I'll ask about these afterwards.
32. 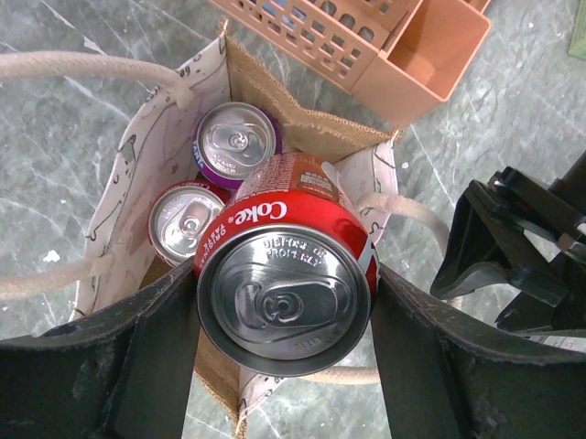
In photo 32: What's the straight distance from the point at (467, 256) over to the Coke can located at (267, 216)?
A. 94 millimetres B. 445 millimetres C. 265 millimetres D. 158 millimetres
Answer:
D.
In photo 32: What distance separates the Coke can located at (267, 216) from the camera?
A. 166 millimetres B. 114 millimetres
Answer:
B.
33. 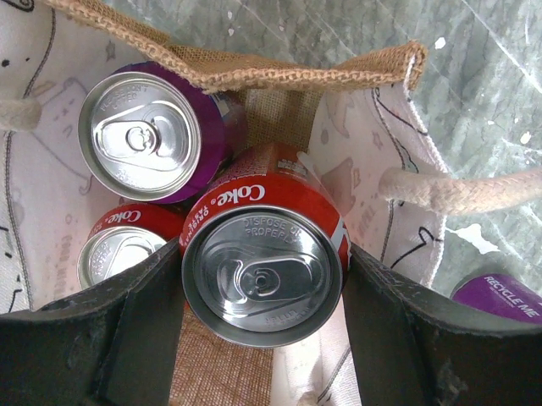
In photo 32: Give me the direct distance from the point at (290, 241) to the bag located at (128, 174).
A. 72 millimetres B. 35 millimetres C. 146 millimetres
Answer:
C.
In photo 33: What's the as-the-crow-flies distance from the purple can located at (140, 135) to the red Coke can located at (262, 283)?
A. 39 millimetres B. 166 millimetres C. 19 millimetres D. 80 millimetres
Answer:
D.
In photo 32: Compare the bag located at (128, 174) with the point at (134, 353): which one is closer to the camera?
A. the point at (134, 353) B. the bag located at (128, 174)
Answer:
A.
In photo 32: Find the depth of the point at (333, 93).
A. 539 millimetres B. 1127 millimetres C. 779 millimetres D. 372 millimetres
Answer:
D.
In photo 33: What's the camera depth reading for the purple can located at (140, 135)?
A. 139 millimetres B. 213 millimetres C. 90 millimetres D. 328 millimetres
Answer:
A.
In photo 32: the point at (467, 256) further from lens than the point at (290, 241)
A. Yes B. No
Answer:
A.
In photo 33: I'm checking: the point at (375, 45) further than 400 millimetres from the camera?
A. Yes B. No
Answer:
B.
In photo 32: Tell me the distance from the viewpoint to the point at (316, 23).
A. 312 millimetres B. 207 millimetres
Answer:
A.
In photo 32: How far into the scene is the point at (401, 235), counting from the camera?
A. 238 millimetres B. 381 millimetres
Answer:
B.
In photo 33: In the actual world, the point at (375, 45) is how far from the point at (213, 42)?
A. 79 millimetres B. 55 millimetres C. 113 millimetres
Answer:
C.
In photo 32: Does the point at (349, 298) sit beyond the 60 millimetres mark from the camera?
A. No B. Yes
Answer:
B.
